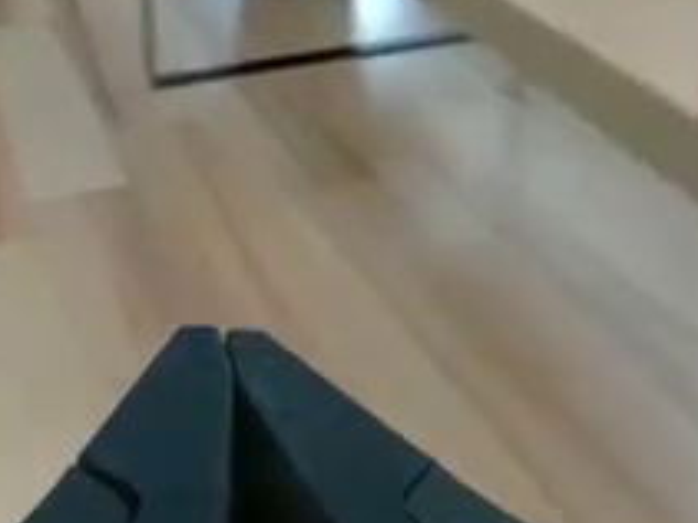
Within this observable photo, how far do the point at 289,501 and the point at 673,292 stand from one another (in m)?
0.32

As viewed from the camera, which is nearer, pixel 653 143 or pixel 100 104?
pixel 653 143

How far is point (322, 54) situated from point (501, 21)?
0.35 meters

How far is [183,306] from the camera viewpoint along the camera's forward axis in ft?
1.20

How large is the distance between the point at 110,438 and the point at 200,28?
0.52 metres

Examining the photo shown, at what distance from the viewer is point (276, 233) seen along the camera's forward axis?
0.41 m

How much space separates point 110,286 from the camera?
0.37 m

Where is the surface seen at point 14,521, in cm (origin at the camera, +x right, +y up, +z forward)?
(-9.0, -7.0, 28.3)

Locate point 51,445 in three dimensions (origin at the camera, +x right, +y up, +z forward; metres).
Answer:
(-0.087, -0.054, 0.308)

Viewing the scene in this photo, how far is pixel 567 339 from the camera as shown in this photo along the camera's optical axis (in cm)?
36.1

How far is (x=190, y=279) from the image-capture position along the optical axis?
0.38 metres

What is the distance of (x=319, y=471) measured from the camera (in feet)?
0.25

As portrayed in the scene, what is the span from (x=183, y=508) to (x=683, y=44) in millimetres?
142

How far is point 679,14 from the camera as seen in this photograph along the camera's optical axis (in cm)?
19.6

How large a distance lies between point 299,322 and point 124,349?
59 millimetres

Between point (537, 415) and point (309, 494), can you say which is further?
point (537, 415)

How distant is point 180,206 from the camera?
1.378 ft

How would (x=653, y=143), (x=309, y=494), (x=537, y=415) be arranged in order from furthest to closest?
(x=537, y=415) → (x=653, y=143) → (x=309, y=494)

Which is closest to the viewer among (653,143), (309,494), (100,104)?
(309,494)

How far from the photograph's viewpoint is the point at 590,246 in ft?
1.33

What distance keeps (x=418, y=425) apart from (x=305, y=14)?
32.5cm

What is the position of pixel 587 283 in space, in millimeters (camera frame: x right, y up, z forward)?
(78, -6, 388)
